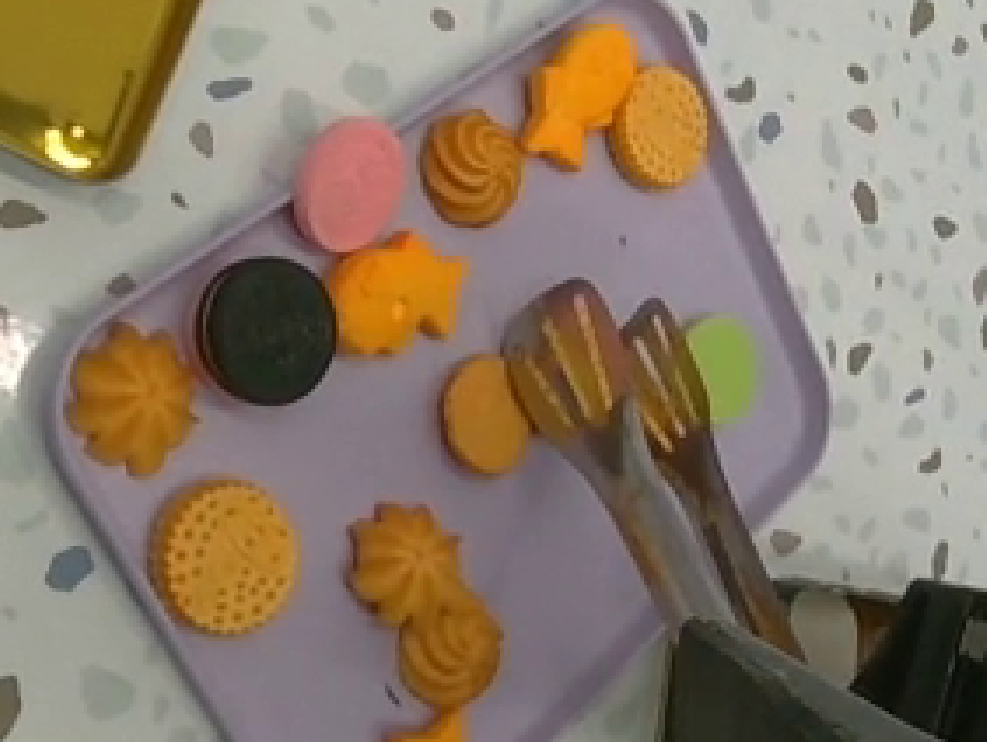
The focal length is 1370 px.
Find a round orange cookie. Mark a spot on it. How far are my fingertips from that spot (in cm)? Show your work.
Where the fingertips would meet: pixel (275, 653), depth: about 14.8 cm
Round orange cookie: pixel (488, 414), depth: about 47.9 cm
Ahead = object depth - fingertip depth = 47.9 - 14.8 = 33.1 cm
Right of the fingertips: about 5.6 cm
Down from the fingertips: about -2.9 cm
Distance = sqrt(ahead^2 + right^2 + down^2) = sqrt(33.1^2 + 5.6^2 + (-2.9)^2) = 33.7 cm
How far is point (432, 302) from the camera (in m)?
0.461
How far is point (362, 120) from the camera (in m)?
0.435
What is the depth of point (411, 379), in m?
0.470
